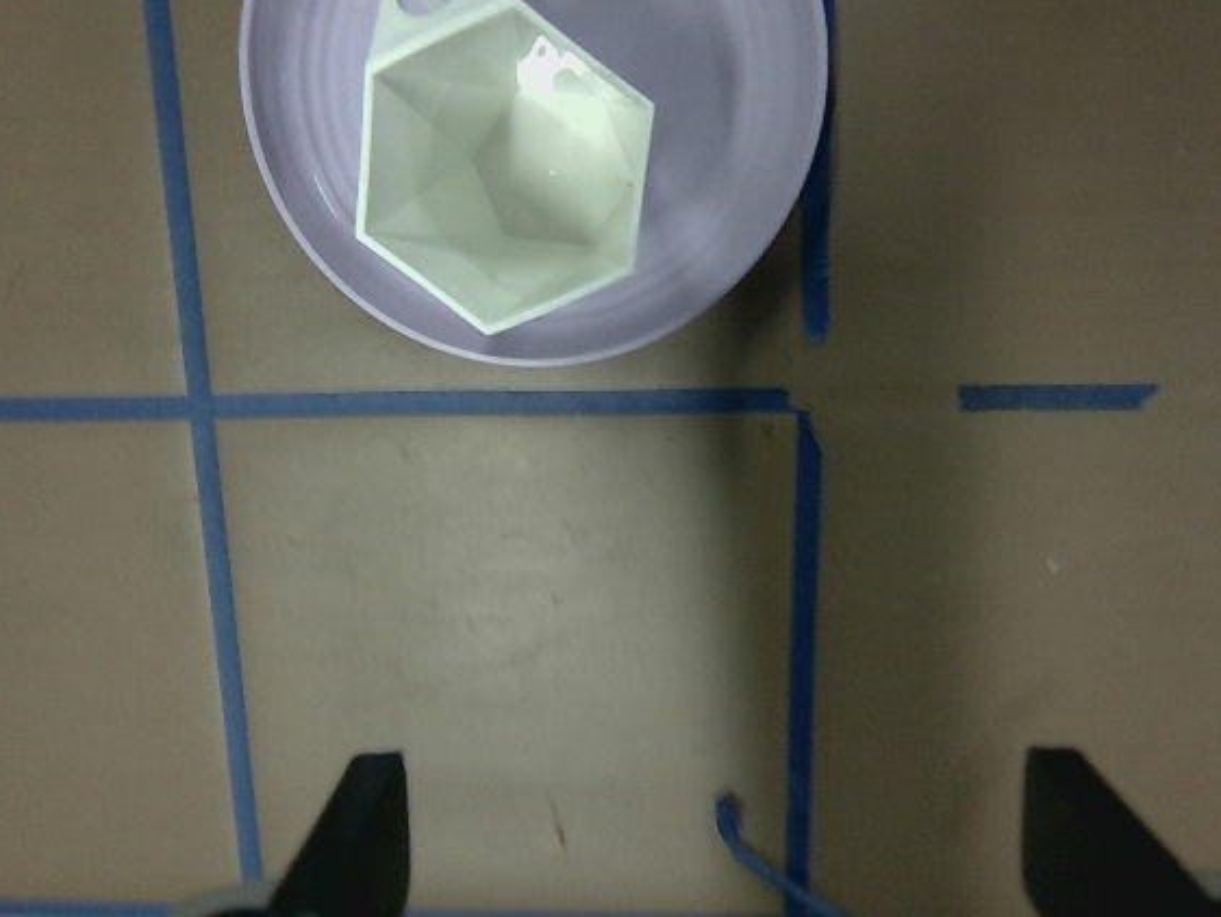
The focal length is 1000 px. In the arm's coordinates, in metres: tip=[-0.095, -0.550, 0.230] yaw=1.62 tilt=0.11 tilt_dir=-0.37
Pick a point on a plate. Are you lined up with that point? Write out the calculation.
Plate: pixel (757, 70)
Where the gripper would land: (702, 422)
Gap right in the picture ≈ 0.018 m
Gap up in the picture ≈ 0.129 m
Picture right, in the arm's axes = (cos(yaw), sin(yaw)) = (cos(1.62), sin(1.62)) = (-0.049, 0.999)
Picture up, in the arm's axes = (-sin(yaw), cos(yaw)) = (-0.999, -0.049)
Move = gap right × picture right + gap up × picture up = 0.018 × (-0.049, 0.999) + 0.129 × (-0.999, -0.049) = (-0.130, 0.012) m
New position = tip + move = (-0.095, -0.550) + (-0.130, 0.012) = (-0.225, -0.538) m
Distance to move = √((-0.130)² + 0.012²) = 0.131 m
Lined up (within 0.02 m)? 0.131 ≥ 0.02, so no
